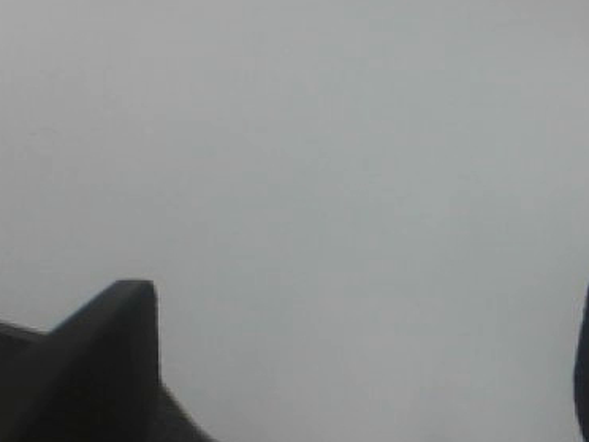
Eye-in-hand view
**Question:** Of the spot at x=510, y=433 and the spot at x=132, y=92, which sits deeper in the scene?
**Answer:** spot at x=132, y=92

**Question:** For this image, determine the depth of the spot at x=467, y=7. (in centimeters) Digits only.
**Answer:** 42.4

**Question:** Find the distance between the spot at x=510, y=433 and the spot at x=243, y=377. (in centimeters) Digits only.
**Answer:** 11.0

**Question:** distance the spot at x=330, y=240 and the spot at x=132, y=92
(in centimeters) Digits only.
**Answer:** 12.6

**Question:** What's the length of the vector from the spot at x=182, y=303 to the spot at x=179, y=298 in centimeters? Digits only.
**Answer:** 0.3

**Question:** Quick sanity check: the spot at x=179, y=298 more than 17 cm out from the camera?
**Answer:** Yes.

